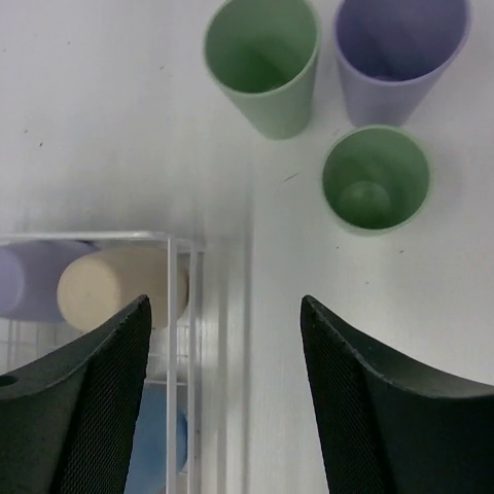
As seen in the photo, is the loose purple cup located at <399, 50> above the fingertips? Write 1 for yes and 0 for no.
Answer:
1.
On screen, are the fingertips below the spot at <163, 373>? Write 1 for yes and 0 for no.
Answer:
0.
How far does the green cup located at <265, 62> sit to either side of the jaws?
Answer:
Taken left-right from the claw, the green cup located at <265, 62> is located 3.7 centimeters to the right.
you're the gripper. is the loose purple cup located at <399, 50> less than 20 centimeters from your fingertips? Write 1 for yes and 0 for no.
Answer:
0
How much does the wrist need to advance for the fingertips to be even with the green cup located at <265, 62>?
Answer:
The gripper's remaining advance to be level with the green cup located at <265, 62> is 29.5 centimeters.
